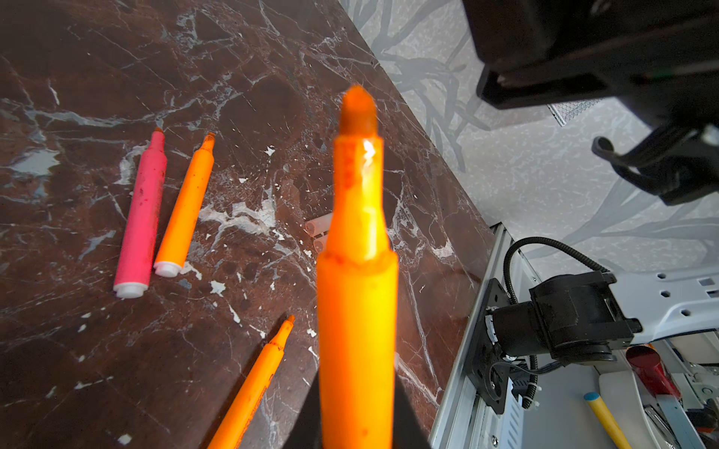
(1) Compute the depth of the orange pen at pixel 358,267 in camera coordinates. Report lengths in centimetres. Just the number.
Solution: 4.5
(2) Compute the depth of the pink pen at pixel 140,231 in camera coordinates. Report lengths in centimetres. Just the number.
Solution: 15.9
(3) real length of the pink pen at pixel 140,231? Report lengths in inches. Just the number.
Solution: 4.7
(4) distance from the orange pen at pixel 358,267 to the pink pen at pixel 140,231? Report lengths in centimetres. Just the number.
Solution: 17.9
